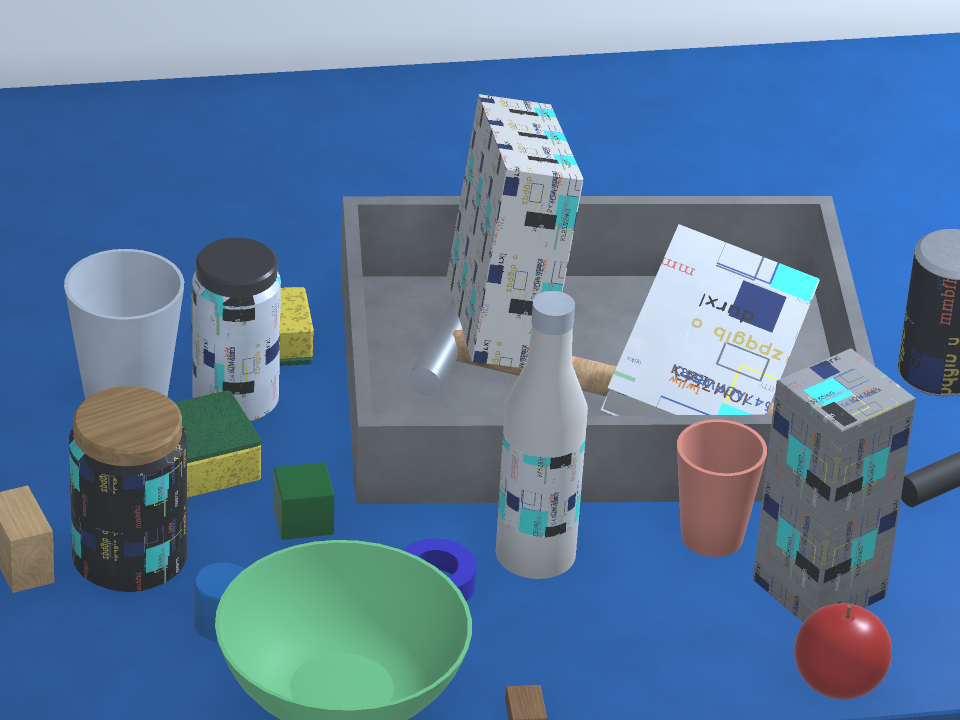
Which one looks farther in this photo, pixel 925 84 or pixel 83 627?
pixel 925 84

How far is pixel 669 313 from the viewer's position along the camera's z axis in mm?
2828

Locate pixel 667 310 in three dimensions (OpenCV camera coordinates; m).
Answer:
(0.146, -0.039, 2.830)

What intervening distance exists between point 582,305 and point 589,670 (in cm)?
43.8

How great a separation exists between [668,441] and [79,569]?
450 millimetres

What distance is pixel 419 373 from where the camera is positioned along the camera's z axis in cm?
283.7

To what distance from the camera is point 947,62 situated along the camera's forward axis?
3.280 m

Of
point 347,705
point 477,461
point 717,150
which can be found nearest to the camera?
point 347,705

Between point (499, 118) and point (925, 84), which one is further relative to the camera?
point (925, 84)

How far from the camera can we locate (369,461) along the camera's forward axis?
2.718 meters

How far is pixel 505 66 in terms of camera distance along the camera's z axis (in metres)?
3.240

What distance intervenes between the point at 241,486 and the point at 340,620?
185mm

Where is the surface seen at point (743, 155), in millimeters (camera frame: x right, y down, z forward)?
(228, -177, 3144)

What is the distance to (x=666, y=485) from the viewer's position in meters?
2.752

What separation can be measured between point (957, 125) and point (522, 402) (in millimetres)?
751

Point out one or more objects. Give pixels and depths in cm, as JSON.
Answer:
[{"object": "block", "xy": [25, 541], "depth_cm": 262.0}]

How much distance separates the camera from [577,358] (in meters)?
2.854

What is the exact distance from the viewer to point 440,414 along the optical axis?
2830 mm
